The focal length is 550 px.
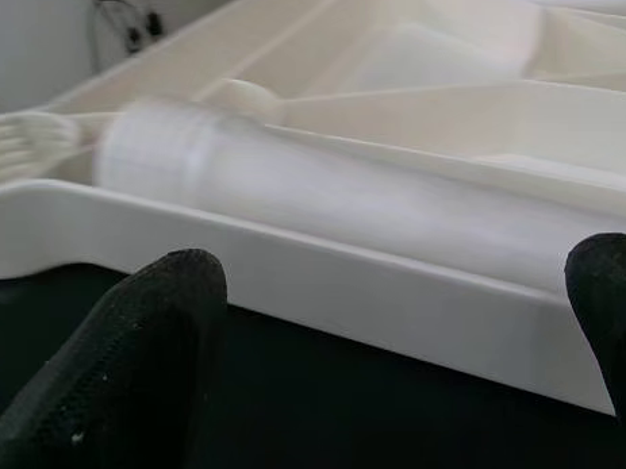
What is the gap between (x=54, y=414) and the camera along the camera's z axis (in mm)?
60

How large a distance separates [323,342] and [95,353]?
4.03 inches

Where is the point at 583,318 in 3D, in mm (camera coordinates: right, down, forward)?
(47, 14, 92)

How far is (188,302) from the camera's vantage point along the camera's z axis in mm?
81

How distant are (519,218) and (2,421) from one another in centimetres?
11.2

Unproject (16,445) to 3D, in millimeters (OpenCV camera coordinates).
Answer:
(-29, 21, 58)

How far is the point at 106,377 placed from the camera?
65mm

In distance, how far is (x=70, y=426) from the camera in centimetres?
6.3

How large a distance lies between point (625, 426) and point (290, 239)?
0.275ft

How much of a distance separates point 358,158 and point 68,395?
10.7cm

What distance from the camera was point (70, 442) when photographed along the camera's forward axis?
64 mm

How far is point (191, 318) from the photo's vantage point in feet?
0.27

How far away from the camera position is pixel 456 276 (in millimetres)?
124

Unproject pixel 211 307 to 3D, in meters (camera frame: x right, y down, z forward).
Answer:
(-0.016, 0.012, 0.093)

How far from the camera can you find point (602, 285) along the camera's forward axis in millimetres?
82

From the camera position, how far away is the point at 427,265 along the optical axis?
5.07 inches
